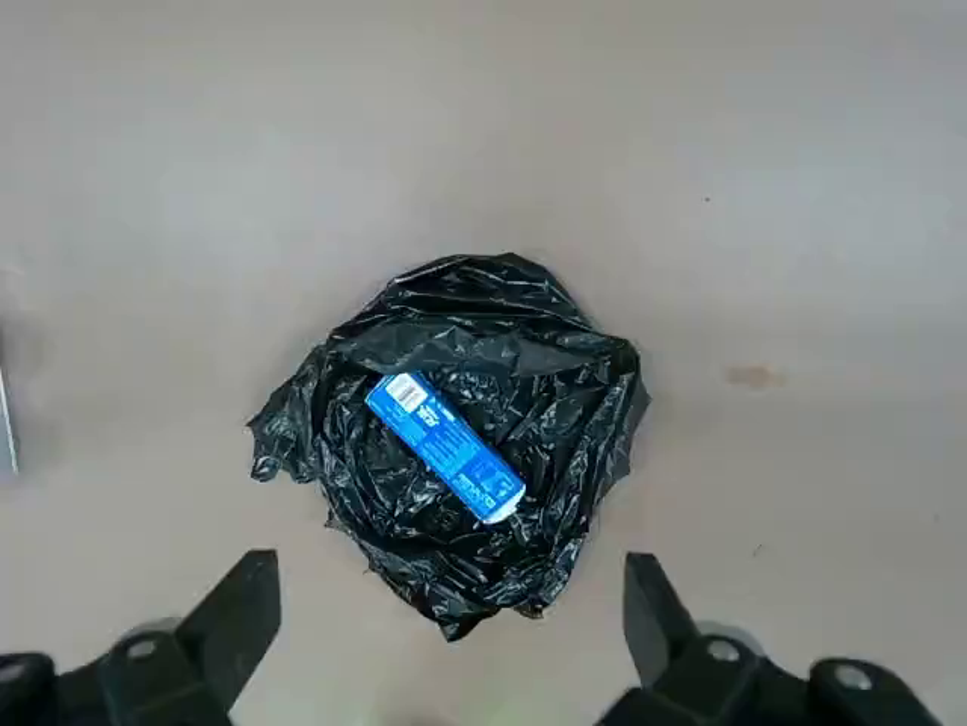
To reach the blue snack packet seen at 441,445, the hand has to go left.
The forward distance from the fingertips along the approach axis to the blue snack packet seen at 441,445 is 0.414m.
